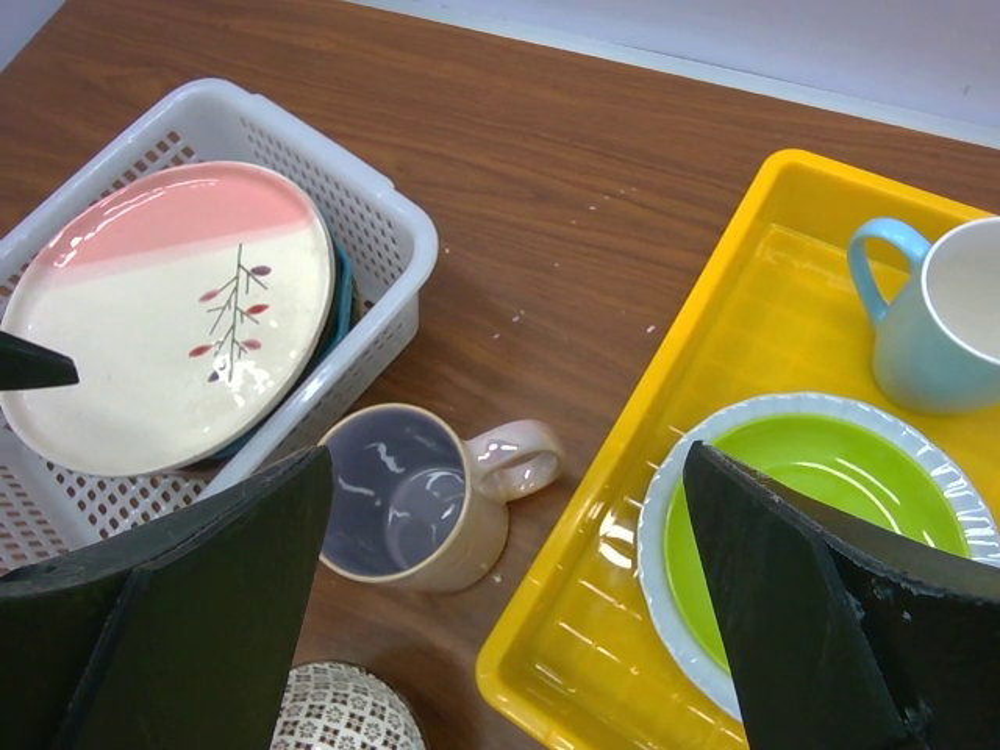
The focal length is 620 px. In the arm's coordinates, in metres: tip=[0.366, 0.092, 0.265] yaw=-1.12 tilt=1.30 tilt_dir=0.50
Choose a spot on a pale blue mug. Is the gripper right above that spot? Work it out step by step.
Pale blue mug: pixel (935, 363)
Where the gripper would land: (574, 572)
Error right in the image ≈ 0.191 m
Error up in the image ≈ 0.091 m
Image right, in the arm's axes = (cos(yaw), sin(yaw)) = (cos(-1.12), sin(-1.12)) = (0.436, -0.900)
Image up, in the arm's axes = (-sin(yaw), cos(yaw)) = (0.900, 0.436)
Move = error right × image right + error up × image up = 0.191 × (0.436, -0.900) + 0.091 × (0.900, 0.436) = (0.165, -0.132) m
New position = tip + move = (0.366, 0.092) + (0.165, -0.132) = (0.531, -0.040) m
Distance to move = √(0.165² + (-0.132)²) = 0.211 m
Lined up (within 0.02 m)? 0.211 ≥ 0.02, so no
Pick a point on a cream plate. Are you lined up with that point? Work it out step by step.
Cream plate: pixel (185, 289)
Where the gripper would land: (574, 572)
Error right in the image ≈ -0.221 m
Error up in the image ≈ 0.157 m
Image right, in the arm's axes = (cos(yaw), sin(yaw)) = (cos(-1.12), sin(-1.12)) = (0.436, -0.900)
Image up, in the arm's axes = (-sin(yaw), cos(yaw)) = (0.900, 0.436)
Move = error right × image right + error up × image up = -0.221 × (0.436, -0.900) + 0.157 × (0.900, 0.436) = (0.045, 0.267) m
New position = tip + move = (0.366, 0.092) + (0.045, 0.267) = (0.411, 0.359) m
Distance to move = √(0.045² + 0.267²) = 0.271 m
Lined up (within 0.02 m)? 0.271 ≥ 0.02, so no
